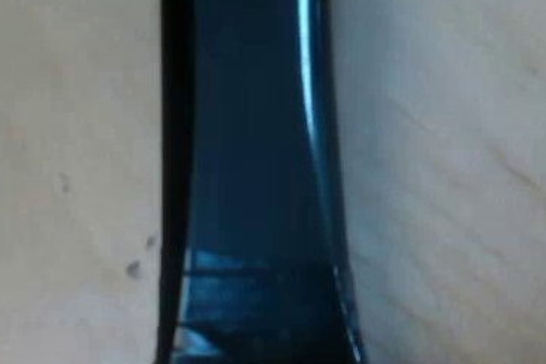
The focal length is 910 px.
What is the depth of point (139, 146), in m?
0.134
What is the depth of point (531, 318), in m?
0.131
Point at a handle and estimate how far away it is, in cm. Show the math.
Position in the image: (250, 219)
Opposite edges: (162, 217), (341, 217)
Apparent size = 341 - 162 = 179 px
True size ~ 2.0 cm
Distance = focal length * true size / apparent size = 910 * 2.0 / 179 = 10.2 cm
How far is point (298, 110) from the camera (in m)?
0.104
